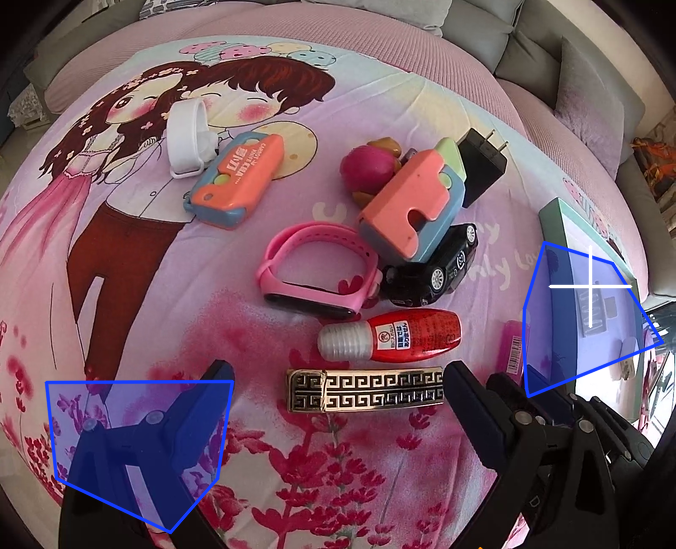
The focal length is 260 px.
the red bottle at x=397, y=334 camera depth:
12.0 cm.
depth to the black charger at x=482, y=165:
14.6 cm.
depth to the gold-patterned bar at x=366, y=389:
11.3 cm.
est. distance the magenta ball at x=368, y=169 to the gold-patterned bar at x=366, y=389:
11.6 cm.
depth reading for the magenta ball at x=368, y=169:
13.4 cm.
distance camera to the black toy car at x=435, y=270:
11.7 cm.
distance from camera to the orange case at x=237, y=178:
12.6 cm.
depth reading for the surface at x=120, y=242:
11.7 cm.
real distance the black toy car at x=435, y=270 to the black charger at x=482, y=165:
10.0 cm.
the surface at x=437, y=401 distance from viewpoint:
11.9 cm.
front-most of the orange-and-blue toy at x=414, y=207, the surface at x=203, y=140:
The orange-and-blue toy at x=414, y=207.
